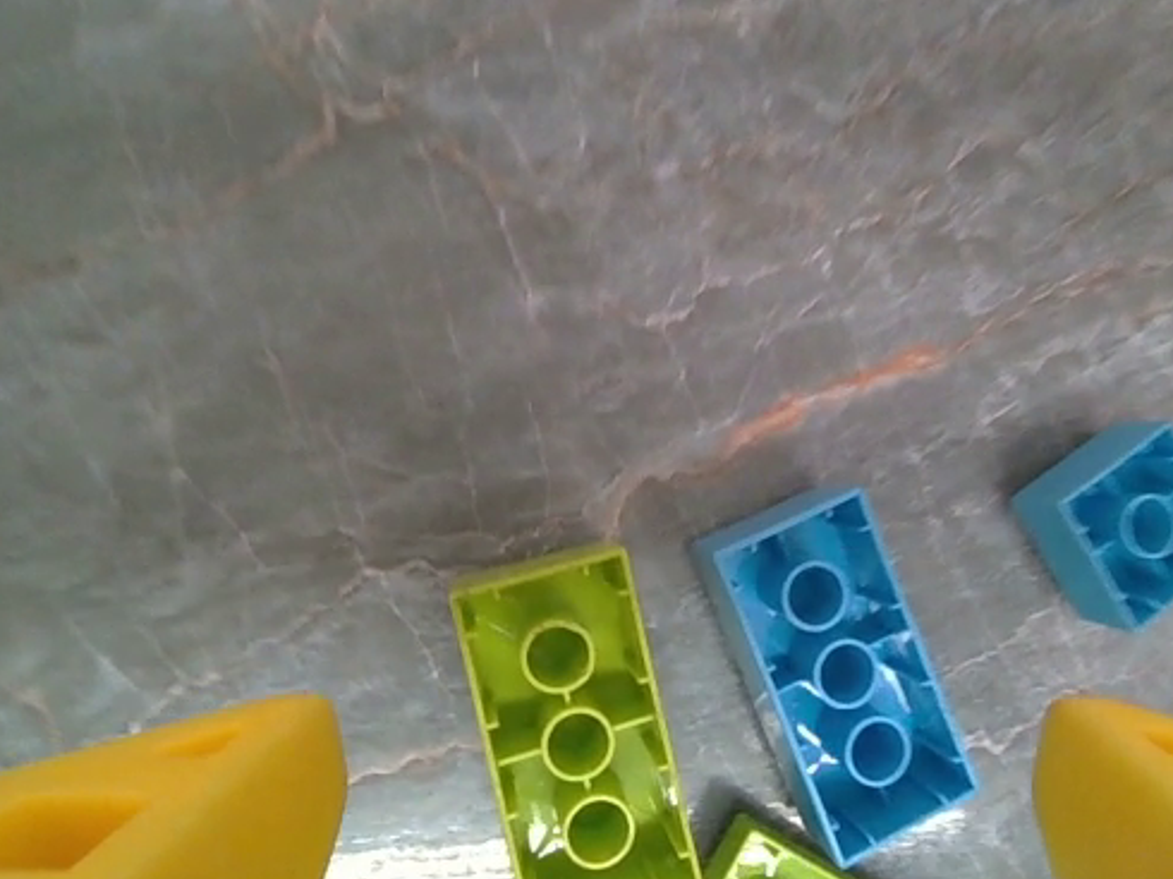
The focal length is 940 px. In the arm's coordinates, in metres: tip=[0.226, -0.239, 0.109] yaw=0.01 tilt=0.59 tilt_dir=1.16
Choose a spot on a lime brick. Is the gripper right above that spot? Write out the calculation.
Lime brick: at (573, 741)
Going straight down, the gripper lands at: (578, 622)
Error right in the picture ≈ -0.001 m
Error up in the picture ≈ -0.022 m
Picture right, in the arm's axes = (cos(yaw), sin(yaw)) = (cos(0.01), sin(0.01)) = (1.000, 0.010)
Picture up, in the arm's axes = (-sin(yaw), cos(yaw)) = (-0.010, 1.000)
Move = error right * picture right + error up * picture up = -0.001 * (1.000, 0.010) + (-0.022) * (-0.010, 1.000) = (-0.001, -0.022) m
Target = tip + move = (0.226, -0.239) + (-0.001, -0.022) = (0.225, -0.261) m
Distance to move = sqrt((-0.001)^2 + (-0.022)^2) = 0.022 m
Lined up (within 0.02 m)? 0.022 >= 0.02, so no
